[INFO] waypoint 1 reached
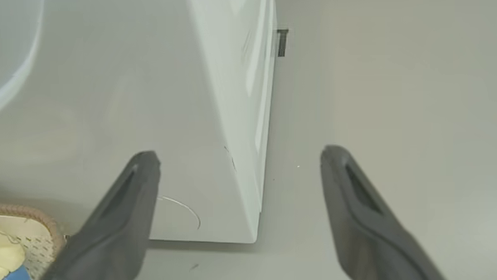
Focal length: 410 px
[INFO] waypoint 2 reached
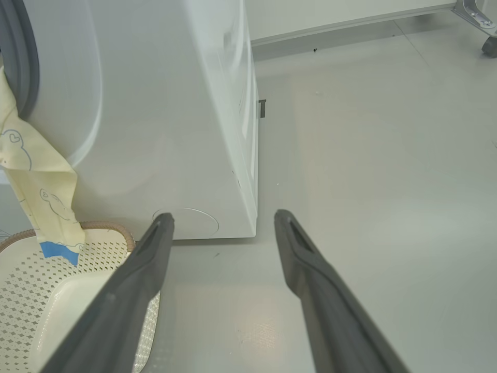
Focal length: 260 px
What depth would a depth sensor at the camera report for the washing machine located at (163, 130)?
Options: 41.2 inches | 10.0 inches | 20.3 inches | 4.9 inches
10.0 inches
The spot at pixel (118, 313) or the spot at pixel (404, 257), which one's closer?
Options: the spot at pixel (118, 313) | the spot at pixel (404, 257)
the spot at pixel (118, 313)
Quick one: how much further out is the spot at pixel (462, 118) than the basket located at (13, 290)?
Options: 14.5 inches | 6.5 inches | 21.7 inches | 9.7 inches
6.5 inches
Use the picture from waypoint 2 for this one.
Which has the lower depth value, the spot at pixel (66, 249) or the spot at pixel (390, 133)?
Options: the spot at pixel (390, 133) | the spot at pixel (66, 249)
the spot at pixel (66, 249)
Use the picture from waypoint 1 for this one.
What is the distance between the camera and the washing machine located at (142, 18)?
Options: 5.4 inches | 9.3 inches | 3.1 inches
9.3 inches
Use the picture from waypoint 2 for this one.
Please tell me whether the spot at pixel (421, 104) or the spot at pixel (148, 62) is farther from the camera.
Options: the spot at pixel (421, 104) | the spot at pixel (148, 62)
the spot at pixel (421, 104)
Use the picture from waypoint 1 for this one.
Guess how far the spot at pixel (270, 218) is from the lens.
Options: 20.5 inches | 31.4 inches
20.5 inches
